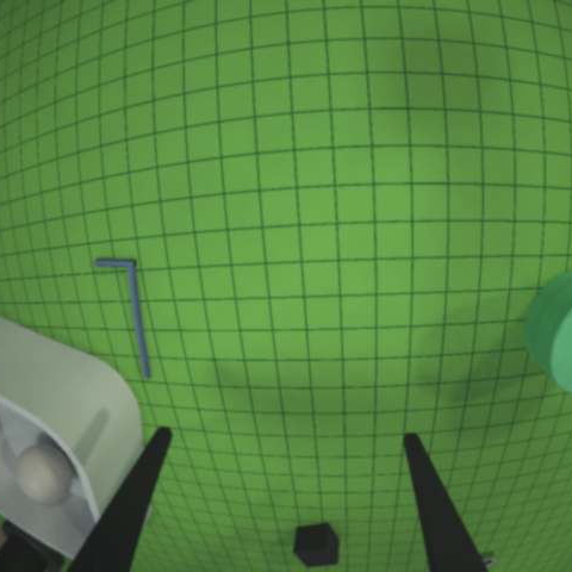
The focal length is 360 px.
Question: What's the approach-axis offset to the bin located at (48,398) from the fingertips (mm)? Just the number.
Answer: 9

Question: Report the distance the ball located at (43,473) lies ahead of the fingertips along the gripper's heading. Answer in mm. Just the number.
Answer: 10

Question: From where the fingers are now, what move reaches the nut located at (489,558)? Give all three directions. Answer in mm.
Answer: right by 136, then down by 162, then back by 1

